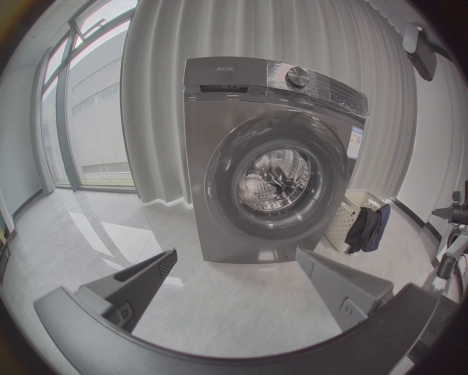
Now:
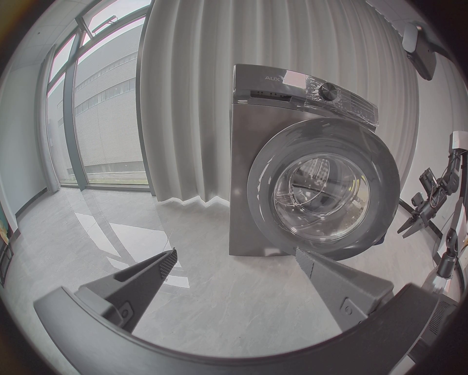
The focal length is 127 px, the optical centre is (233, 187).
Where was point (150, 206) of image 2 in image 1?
[136, 207]
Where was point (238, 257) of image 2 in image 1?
[214, 263]
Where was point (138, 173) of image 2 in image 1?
[126, 175]
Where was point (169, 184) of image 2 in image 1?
[153, 186]
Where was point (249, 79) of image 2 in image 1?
[199, 73]
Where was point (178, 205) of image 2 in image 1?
[162, 207]
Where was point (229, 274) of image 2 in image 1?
[202, 280]
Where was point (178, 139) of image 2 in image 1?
[158, 140]
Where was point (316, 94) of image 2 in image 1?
[282, 81]
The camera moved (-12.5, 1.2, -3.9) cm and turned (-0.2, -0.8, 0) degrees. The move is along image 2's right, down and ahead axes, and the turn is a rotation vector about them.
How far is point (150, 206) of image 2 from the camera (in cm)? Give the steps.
Match in image 1: (136, 207)
Lens distortion: too large to triangulate
Depth by eye ≈ 103.5 cm
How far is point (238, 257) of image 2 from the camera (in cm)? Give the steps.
Match in image 1: (214, 263)
Lens distortion: too large to triangulate
Depth by eye ≈ 66.4 cm
